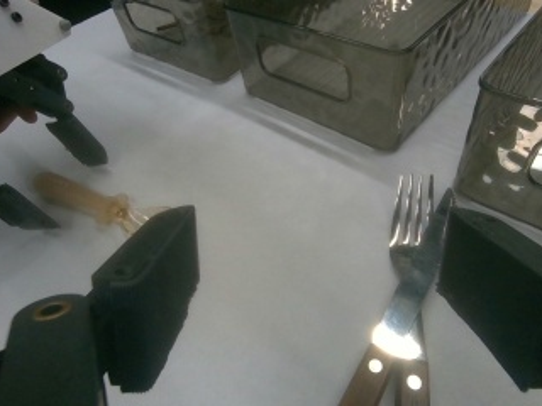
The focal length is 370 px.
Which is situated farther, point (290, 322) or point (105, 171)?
point (105, 171)

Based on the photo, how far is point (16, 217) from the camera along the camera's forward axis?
23.1 cm

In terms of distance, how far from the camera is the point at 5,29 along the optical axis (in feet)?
0.619

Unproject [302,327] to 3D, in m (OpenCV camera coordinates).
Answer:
(0.016, 0.063, 0.186)

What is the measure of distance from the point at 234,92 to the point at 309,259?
0.191 meters

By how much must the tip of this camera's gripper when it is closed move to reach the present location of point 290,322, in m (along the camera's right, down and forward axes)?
(-0.003, 0.055, 0.077)

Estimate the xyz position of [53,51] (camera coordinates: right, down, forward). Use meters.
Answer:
(-0.258, -0.181, 0.446)

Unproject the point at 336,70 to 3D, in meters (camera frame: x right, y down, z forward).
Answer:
(0.047, -0.095, 0.262)

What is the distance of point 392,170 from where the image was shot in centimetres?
24.6

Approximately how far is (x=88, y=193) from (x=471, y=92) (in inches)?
11.83

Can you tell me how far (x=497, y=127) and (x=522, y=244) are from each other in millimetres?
123

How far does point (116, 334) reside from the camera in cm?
6.7

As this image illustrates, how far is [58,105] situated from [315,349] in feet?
0.740

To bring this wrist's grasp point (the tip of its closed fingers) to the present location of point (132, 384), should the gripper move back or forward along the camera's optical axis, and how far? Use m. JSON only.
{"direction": "back", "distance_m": 0.041}

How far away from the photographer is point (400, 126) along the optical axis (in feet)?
0.788

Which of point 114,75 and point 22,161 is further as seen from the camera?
point 114,75

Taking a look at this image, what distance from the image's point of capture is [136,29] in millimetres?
377

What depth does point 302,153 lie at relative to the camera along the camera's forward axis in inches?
10.62

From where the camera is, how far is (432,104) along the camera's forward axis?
266mm

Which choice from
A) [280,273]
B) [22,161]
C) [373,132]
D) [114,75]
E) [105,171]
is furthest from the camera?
[114,75]

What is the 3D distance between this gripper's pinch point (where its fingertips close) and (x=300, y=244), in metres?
0.109

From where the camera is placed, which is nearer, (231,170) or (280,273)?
(280,273)

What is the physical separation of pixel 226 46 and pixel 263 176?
0.144 m

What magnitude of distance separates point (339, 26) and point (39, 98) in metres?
0.288

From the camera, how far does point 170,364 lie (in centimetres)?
18.5

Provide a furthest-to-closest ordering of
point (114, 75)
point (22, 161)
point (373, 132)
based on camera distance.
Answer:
point (114, 75)
point (22, 161)
point (373, 132)

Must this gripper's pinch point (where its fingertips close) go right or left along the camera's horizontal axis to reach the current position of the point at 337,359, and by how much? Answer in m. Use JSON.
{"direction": "right", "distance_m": 0.019}
